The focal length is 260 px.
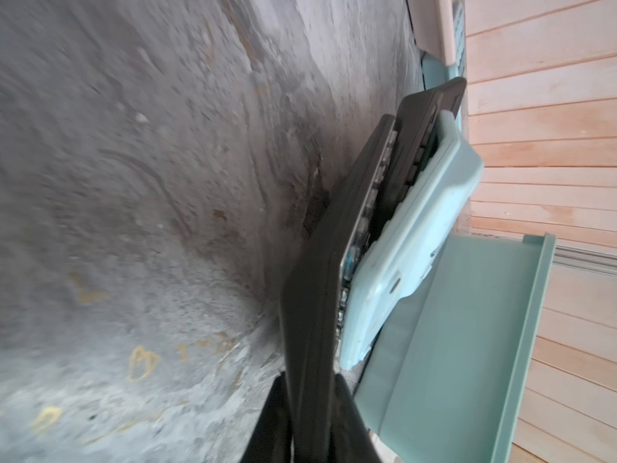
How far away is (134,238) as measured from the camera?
10.8cm

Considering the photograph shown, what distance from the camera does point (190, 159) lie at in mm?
120

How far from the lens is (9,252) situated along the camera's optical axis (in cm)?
8.2

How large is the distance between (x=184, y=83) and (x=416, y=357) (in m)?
0.306

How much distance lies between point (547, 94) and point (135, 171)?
0.588 metres

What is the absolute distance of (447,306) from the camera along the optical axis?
0.955 ft

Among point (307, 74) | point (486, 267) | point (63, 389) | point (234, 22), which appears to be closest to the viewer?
point (63, 389)

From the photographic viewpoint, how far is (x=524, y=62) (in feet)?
1.331

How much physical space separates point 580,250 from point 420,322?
2.129 feet

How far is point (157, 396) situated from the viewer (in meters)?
0.127

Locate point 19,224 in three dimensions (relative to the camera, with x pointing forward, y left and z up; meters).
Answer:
(0.083, 0.093, 0.002)

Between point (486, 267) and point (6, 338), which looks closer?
point (6, 338)

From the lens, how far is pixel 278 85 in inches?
5.85

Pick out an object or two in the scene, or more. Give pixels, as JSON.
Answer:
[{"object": "black slab", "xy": [313, 305]}]

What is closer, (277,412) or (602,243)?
(277,412)

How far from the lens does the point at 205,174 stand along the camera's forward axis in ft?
0.415

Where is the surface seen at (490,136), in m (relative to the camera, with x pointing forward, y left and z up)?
(0.523, -0.365, 0.178)

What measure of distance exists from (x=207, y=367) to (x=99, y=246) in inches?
3.34
